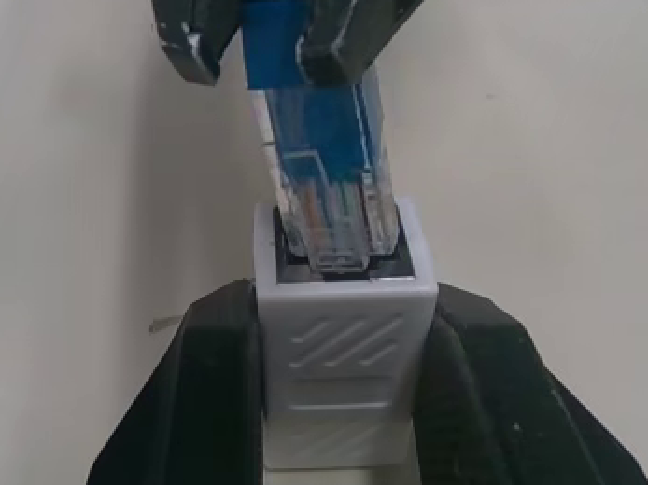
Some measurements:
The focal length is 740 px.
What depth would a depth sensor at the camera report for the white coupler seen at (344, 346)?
Approx. 8.3 cm.
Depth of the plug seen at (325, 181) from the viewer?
Approx. 7.6 cm.
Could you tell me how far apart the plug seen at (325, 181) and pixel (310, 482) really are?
Approx. 4.5 cm.
